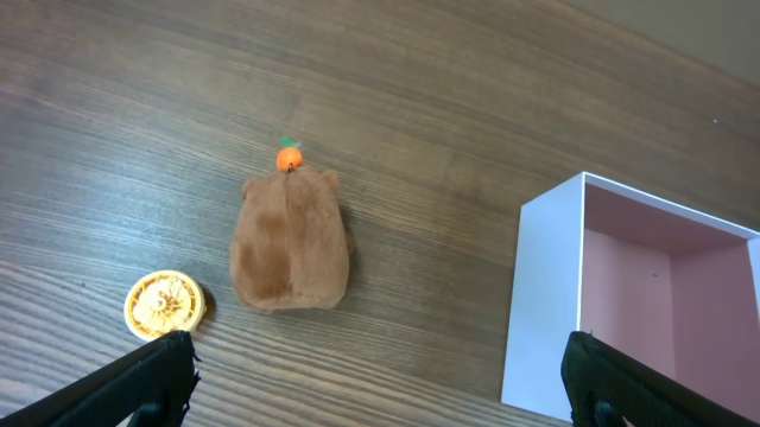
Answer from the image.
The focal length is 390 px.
Q1. Let's figure out how wide the brown plush toy is. A rough figure will do.
A1. 8 centimetres.

Q2. Give me the longest visible dimension of the brown plush toy. A rough figure will do.
A2. 12 centimetres.

Q3. The small yellow disc is how far from the camera? A rough figure will do.
A3. 27 centimetres.

Q4. Tell me the distance between the small yellow disc at pixel (165, 305) and the brown plush toy at pixel (291, 242). A rough figure will do.
A4. 11 centimetres.

Q5. Range to the brown plush toy? A rough figure will do.
A5. 25 centimetres.

